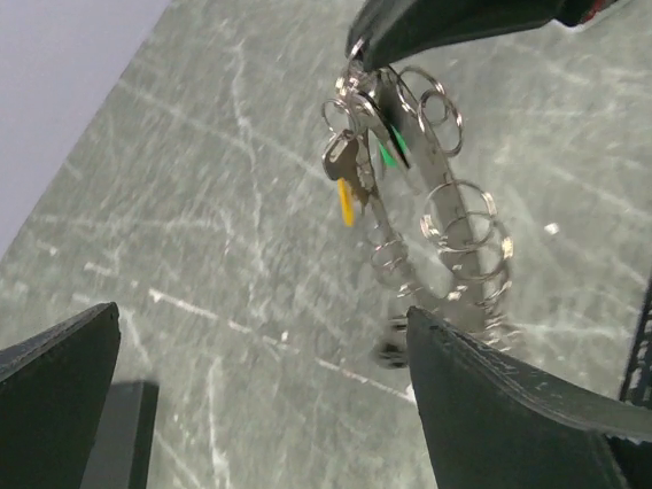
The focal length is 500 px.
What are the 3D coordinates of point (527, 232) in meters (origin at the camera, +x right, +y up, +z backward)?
(0.166, 0.010, -0.426)

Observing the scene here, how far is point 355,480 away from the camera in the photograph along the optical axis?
377 millimetres

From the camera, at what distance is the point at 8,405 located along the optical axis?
8.3cm

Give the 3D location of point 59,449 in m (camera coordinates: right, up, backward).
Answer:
(-0.059, -0.045, -0.103)

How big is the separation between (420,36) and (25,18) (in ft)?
2.086

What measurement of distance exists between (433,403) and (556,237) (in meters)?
0.336

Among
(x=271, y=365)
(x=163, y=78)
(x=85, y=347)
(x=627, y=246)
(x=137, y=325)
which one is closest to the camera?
(x=85, y=347)

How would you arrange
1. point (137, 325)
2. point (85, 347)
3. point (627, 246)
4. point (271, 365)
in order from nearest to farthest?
point (85, 347), point (627, 246), point (271, 365), point (137, 325)

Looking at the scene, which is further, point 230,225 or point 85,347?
point 230,225

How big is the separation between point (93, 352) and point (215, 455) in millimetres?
335

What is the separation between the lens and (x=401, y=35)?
0.165m

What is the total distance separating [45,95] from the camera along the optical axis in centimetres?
64.8

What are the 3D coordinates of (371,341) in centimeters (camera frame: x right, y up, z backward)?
(3.8, -8.2, -42.4)

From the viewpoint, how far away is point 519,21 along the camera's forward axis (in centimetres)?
18.8

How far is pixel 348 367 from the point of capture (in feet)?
1.375

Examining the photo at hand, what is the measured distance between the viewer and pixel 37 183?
0.664m

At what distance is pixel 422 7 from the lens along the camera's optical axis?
0.528 feet

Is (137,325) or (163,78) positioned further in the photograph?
(163,78)

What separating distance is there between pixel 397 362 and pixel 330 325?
69 mm

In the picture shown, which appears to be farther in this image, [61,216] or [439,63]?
[61,216]

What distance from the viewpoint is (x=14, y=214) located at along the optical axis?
2.115ft

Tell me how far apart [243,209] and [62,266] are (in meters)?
0.252

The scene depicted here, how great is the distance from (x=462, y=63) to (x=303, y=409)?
38.1cm
